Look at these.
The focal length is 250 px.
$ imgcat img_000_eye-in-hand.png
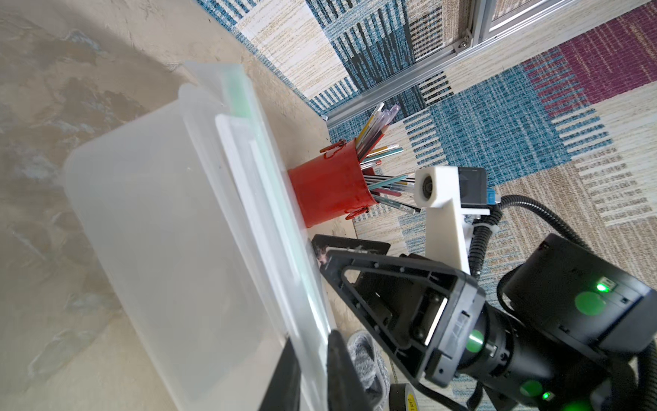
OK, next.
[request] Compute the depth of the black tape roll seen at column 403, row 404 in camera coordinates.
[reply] 46.6 centimeters.
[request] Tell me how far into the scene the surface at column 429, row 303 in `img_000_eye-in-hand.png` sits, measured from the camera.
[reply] 15.9 centimeters.
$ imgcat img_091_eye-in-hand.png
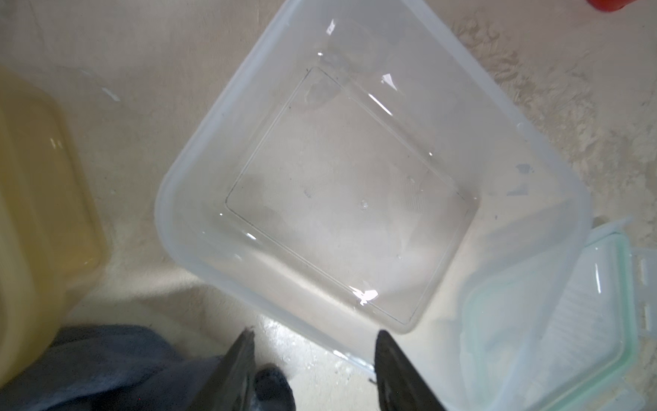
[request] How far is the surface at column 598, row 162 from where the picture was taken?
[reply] 24.6 centimeters.
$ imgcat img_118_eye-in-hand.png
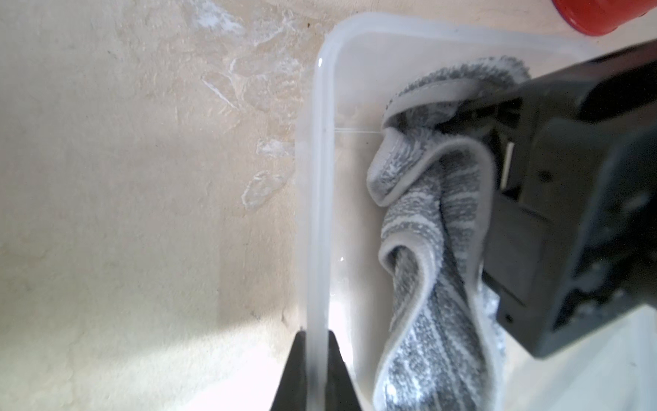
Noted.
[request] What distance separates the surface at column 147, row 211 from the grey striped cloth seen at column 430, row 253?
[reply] 13.0 centimeters.
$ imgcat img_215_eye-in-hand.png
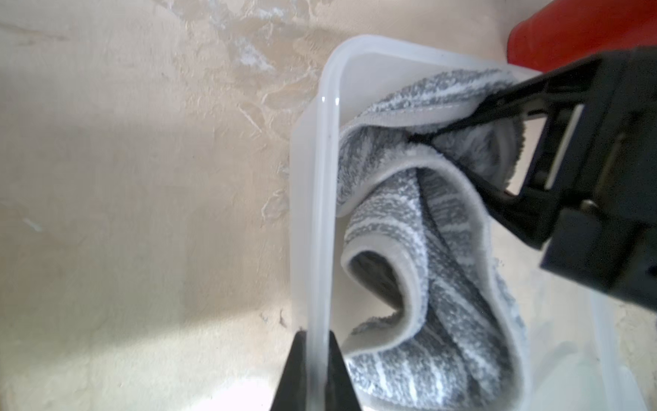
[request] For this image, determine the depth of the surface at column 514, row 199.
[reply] 10.9 centimeters.
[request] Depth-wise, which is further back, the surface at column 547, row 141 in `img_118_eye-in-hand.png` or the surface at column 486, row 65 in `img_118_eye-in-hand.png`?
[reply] The surface at column 486, row 65 in `img_118_eye-in-hand.png`.
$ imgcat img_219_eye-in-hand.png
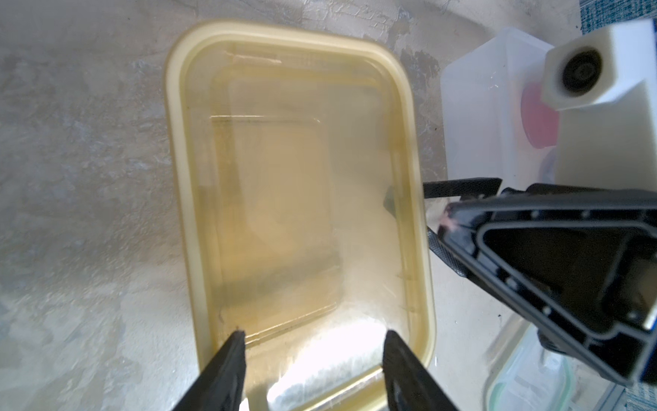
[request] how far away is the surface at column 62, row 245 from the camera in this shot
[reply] 11.7 centimeters.
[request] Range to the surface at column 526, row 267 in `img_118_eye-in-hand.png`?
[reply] 8.3 centimeters.
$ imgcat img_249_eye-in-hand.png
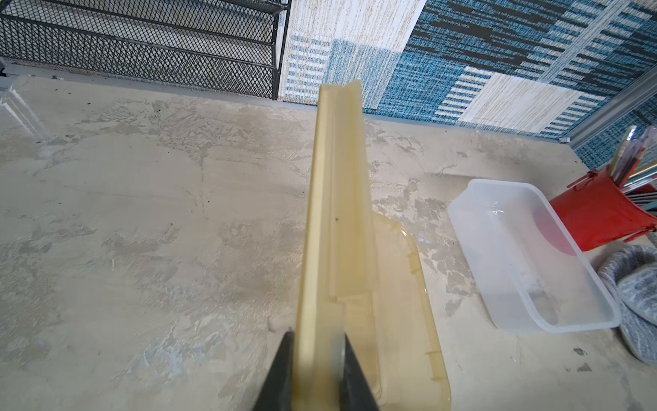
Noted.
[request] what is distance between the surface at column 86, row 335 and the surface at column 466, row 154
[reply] 61.5 centimeters.
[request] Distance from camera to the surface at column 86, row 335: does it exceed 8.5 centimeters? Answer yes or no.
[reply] Yes.
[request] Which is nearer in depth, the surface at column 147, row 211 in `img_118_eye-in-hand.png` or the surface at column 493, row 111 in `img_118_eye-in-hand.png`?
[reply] The surface at column 493, row 111 in `img_118_eye-in-hand.png`.
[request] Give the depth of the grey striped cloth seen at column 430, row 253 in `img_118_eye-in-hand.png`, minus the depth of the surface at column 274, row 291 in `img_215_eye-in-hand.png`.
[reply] -4.3 centimeters.
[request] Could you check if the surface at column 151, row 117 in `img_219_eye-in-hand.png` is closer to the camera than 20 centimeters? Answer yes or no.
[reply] Yes.
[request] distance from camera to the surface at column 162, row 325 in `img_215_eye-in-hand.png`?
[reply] 12.5 centimeters.
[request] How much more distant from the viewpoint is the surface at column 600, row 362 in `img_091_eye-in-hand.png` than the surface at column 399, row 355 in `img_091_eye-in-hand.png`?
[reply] 18.2 centimeters.
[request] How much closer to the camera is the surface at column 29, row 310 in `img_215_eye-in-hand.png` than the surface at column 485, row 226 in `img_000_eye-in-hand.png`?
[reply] 10.0 centimeters.
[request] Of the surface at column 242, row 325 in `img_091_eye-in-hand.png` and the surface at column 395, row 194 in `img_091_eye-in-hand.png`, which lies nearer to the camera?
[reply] The surface at column 242, row 325 in `img_091_eye-in-hand.png`.
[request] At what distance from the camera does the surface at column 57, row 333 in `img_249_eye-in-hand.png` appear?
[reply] 20.8 centimeters.
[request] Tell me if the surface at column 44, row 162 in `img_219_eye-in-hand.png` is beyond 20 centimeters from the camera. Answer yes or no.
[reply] No.
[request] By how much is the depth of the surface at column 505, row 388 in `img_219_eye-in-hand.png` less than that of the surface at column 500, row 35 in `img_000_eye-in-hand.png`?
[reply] 22.4 centimeters.
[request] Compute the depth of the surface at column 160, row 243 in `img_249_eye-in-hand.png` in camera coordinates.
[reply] 26.8 centimeters.
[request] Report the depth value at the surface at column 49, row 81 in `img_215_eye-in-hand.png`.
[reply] 11.6 centimeters.
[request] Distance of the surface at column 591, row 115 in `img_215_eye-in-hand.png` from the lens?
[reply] 8.8 centimeters.
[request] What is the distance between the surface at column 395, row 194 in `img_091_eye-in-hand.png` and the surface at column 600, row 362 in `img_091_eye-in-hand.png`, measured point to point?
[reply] 27.7 centimeters.
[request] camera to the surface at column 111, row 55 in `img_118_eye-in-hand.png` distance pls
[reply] 11.2 centimeters.
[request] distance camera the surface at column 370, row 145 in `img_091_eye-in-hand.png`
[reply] 17.3 centimeters.
